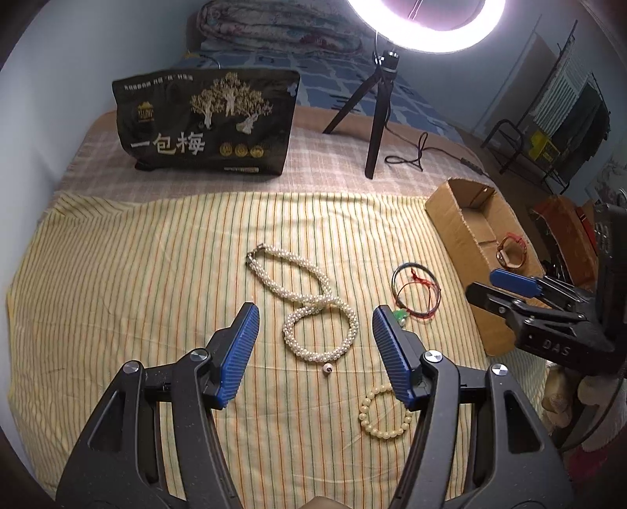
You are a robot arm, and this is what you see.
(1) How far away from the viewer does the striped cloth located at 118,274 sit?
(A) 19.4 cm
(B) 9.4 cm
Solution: A
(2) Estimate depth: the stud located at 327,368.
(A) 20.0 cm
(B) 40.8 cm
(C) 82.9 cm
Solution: A
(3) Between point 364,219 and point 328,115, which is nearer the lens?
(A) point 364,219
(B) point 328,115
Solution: A
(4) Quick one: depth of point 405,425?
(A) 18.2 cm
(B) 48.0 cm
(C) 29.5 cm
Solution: A
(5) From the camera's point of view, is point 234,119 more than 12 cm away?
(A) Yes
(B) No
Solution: A
